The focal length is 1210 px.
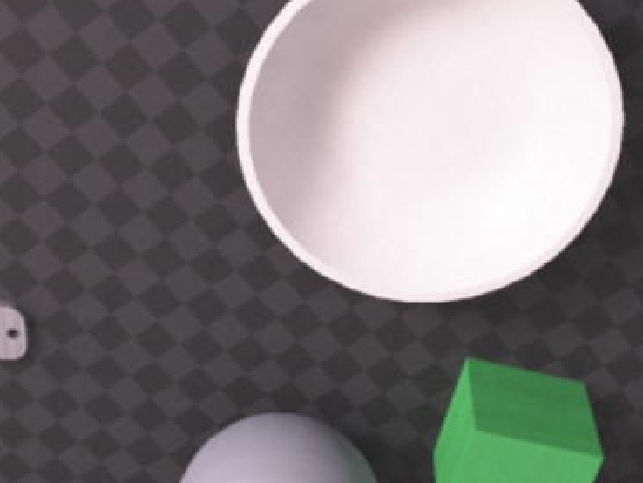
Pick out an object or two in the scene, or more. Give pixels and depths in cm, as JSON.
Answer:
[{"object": "block", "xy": [514, 457], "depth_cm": 36.0}, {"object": "bowl", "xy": [429, 122], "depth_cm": 35.0}]

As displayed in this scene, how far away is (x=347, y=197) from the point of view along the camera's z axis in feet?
1.175

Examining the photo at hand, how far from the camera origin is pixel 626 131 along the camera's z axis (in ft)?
1.160

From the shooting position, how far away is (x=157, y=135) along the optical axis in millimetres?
360

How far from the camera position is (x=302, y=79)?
34.1 cm

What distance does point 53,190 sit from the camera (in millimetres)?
370

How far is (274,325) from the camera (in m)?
0.389

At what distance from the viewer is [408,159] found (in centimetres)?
35.6

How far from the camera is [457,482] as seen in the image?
0.365 metres
